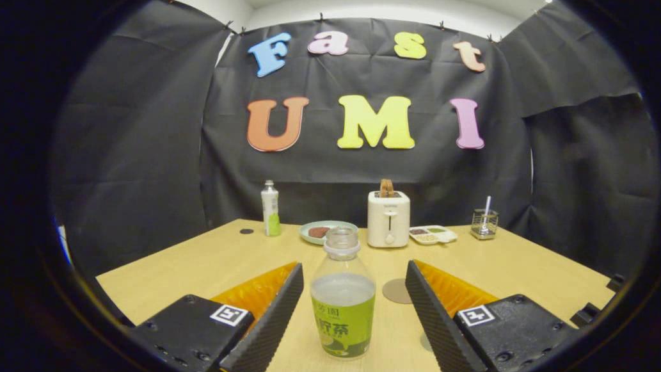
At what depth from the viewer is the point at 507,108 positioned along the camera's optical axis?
72.8cm

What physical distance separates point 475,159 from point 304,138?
0.803m

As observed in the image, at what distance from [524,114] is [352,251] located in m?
1.264

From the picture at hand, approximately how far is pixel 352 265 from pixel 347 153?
759mm

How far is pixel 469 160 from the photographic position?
31.02 inches

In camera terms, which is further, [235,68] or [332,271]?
[235,68]

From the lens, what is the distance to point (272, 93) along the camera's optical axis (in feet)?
2.971

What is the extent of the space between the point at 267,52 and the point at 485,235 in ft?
4.739

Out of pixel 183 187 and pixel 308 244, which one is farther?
pixel 183 187

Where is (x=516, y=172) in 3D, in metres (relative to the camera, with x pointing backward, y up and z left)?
(-0.736, 0.078, -0.950)

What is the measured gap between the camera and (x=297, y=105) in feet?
2.927

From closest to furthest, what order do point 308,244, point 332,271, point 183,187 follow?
point 332,271 → point 308,244 → point 183,187

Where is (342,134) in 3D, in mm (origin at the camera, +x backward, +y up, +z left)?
(-870, 258, -49)

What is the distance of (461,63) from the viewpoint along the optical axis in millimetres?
769

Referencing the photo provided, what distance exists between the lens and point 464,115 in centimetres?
78.3

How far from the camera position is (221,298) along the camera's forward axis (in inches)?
3.31

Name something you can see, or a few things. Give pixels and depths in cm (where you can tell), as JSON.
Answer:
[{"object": "small clear glass cup", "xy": [484, 224]}, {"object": "green plate", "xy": [306, 235], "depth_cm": 61.7}, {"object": "slim white-and-green bottle", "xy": [271, 207], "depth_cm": 65.3}, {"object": "clear bottle", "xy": [342, 307]}, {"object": "small divided tray", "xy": [432, 234], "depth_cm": 61.6}, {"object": "round brown coaster", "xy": [396, 290], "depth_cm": 32.4}]

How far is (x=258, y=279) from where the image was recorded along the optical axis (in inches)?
4.48
